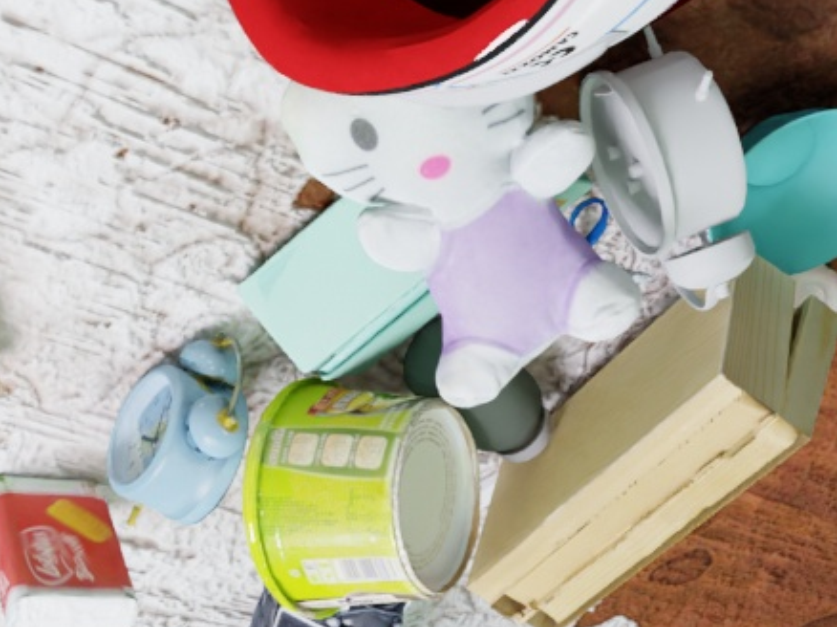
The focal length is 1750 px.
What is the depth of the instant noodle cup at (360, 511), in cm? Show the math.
Edges: (241, 497), (480, 497)
Real span ≈ 14.2 cm
Span in the image = 480 − 241 = 239 px
Distance = focal length × real span ÷ span in the image = 1750 × 14.2 ÷ 239 = 104.0 cm
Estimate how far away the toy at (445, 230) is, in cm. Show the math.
Edges: (295, 84), (489, 402)
Real span ≈ 19.2 cm
Span in the image = √((489 − 295)² + (402 − 84)²) = 373 px
Distance = focal length × real span ÷ span in the image = 1750 × 19.2 ÷ 373 = 90.1 cm
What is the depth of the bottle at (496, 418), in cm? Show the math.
Edges: (414, 334), (545, 445)
Real span ≈ 10.7 cm
Span in the image = √((545 − 414)² + (445 − 334)²) = 172 px
Distance = focal length × real span ÷ span in the image = 1750 × 10.7 ÷ 172 = 108.9 cm
